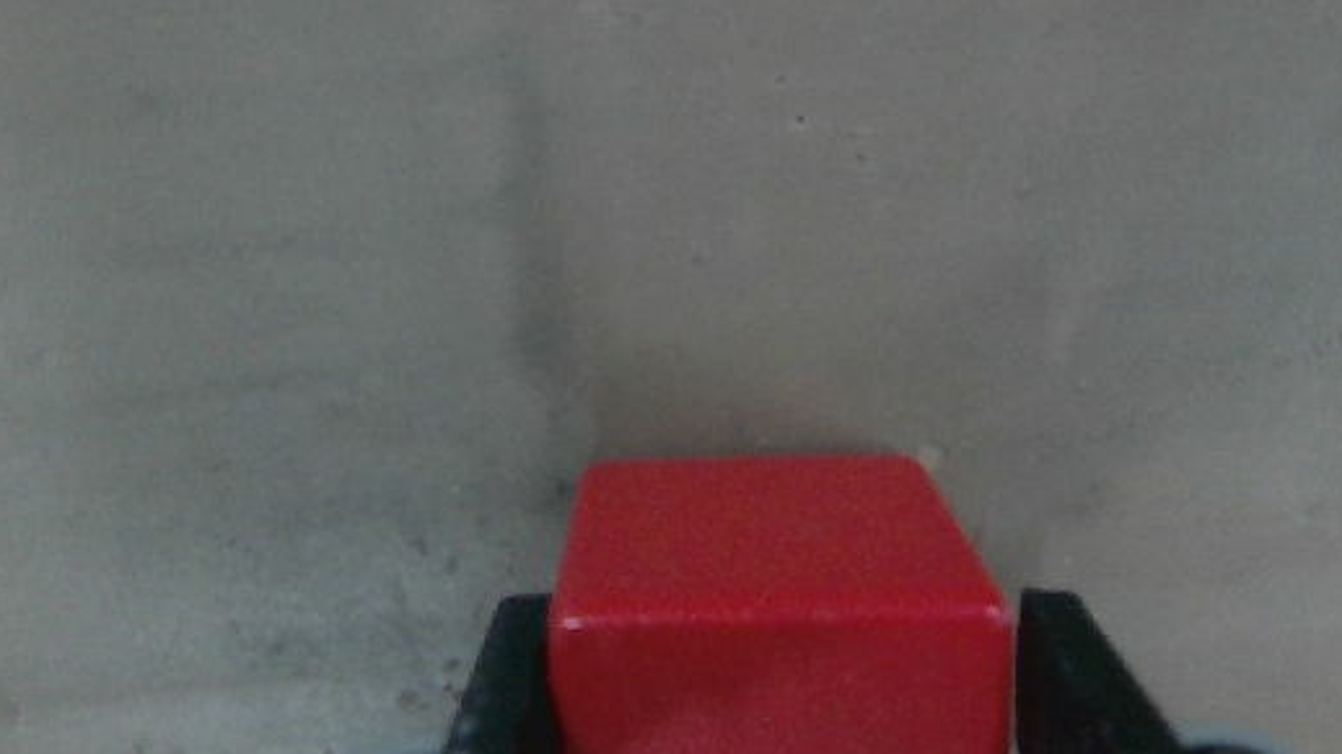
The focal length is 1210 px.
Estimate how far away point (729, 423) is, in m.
0.172
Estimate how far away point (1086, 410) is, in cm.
17.3
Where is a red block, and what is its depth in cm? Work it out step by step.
Pixel: (781, 641)
Opposite edges: (550, 649), (1011, 649)
Size in pixels = 1011 - 550 = 461 px
True size ≈ 4.8 cm
Distance = focal length * true size / size in pixels = 1210 * 4.8 / 461 = 12.6 cm
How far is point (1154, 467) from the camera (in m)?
0.174
